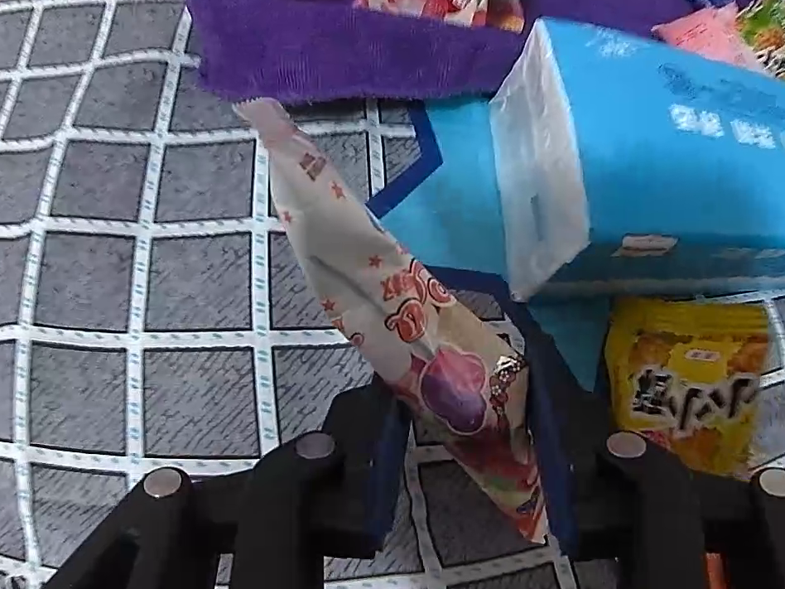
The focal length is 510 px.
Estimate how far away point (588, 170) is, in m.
0.134
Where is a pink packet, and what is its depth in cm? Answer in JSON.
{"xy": [450, 368], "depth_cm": 9.6}
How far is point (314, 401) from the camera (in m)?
0.138
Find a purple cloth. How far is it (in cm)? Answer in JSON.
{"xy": [280, 27], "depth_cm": 15.9}
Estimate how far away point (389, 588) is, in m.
0.113
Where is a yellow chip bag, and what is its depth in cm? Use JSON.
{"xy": [685, 364], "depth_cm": 12.7}
